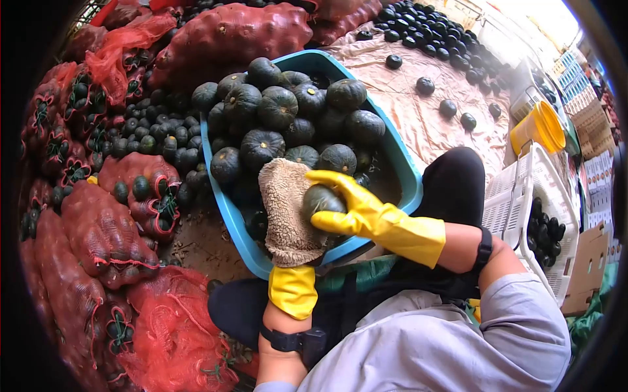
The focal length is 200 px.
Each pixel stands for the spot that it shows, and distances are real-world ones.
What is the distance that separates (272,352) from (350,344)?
14.6 cm

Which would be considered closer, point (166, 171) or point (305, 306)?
point (305, 306)

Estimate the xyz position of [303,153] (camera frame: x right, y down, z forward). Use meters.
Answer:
(-0.041, -0.092, 0.461)

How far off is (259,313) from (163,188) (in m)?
0.64

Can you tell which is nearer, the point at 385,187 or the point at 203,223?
the point at 385,187

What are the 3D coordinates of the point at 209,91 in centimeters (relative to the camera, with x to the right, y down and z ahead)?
(-31.2, -28.5, 45.2)

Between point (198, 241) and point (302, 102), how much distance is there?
68.3 cm

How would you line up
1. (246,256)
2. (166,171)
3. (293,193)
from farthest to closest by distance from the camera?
(166,171) → (246,256) → (293,193)

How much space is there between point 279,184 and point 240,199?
218 mm

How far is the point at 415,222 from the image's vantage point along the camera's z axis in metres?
0.28

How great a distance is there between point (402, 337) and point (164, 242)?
89.8 centimetres

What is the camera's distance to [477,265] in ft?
0.76

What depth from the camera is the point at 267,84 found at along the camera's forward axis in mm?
485

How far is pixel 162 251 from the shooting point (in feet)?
2.18

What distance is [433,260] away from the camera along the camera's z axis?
27.3 centimetres

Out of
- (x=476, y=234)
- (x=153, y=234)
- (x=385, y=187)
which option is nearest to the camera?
(x=476, y=234)

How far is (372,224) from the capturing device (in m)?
0.28

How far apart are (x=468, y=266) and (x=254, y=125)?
1.859 ft

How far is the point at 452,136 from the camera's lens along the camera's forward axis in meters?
0.77

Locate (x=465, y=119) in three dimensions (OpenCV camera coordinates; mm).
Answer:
(721, -367, 761)

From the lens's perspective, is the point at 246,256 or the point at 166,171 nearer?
the point at 246,256

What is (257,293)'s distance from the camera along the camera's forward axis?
1.049ft

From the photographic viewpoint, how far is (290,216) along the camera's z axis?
0.32m
